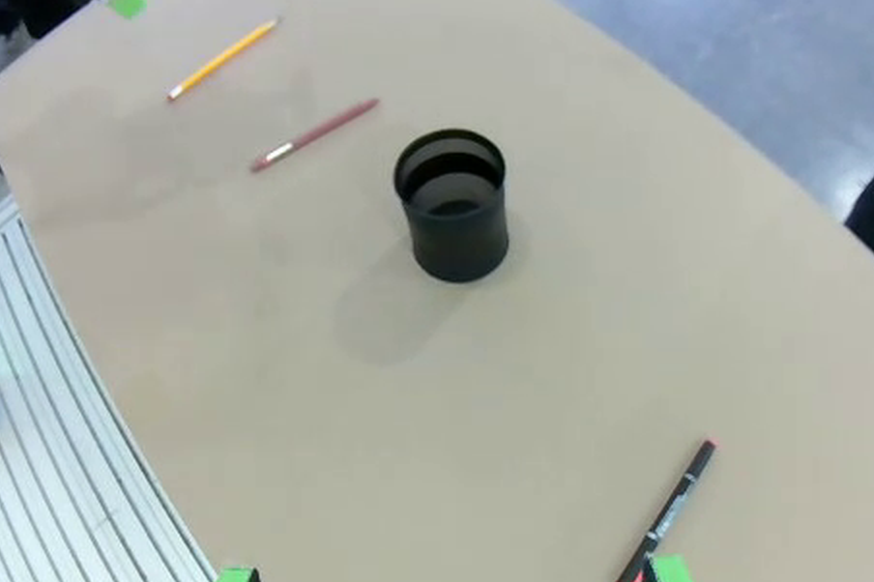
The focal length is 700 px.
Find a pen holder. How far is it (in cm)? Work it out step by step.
Location: (451, 171)
Edge pixels: (446, 130), (454, 280)
Span in the image = √((454 - 446)² + (280 - 130)²) = 150 px
True span ≈ 12.1 cm
Depth = focal length · true span / span in the image = 700 · 12.1 / 150 = 56.5 cm
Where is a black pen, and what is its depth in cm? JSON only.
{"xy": [658, 526], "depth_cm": 48.0}
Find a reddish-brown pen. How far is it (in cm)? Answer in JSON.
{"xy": [339, 120], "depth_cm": 65.3}
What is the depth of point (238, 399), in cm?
56.2
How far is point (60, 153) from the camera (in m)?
0.691
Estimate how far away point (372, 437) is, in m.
0.538
